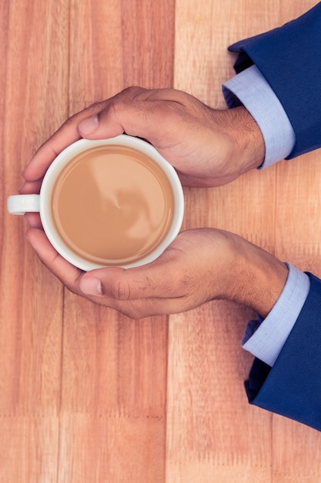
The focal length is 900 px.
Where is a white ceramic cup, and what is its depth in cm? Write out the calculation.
Location: (54, 173)
Edge pixels: (8, 207), (182, 190)
Span in pixels = √((182 - 8)² + (207 - 190)²) = 175 px
Actual span ≈ 11.5 cm
Distance from the camera = focal length × actual span / span in pixels = 900 × 11.5 / 175 = 59.1 cm
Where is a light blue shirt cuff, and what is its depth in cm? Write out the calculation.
Location: (262, 112)
Edge pixels: (239, 73), (287, 155)
Span in pixels = √((287 - 239)² + (155 - 73)²) = 95 px
Actual span ≈ 6.7 cm
Distance from the camera = focal length × actual span / span in pixels = 900 × 6.7 / 95 = 63.5 cm
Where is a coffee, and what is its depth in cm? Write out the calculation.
Location: (112, 205)
Edge pixels: (52, 191), (171, 217)
Span in pixels = √((171 - 52)² + (217 - 191)²) = 122 px
Actual span ≈ 8.2 cm
Distance from the camera = focal length × actual span / span in pixels = 900 × 8.2 / 122 = 60.5 cm
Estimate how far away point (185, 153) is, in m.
0.603
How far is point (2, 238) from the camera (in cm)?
65.5
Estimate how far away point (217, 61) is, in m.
0.661
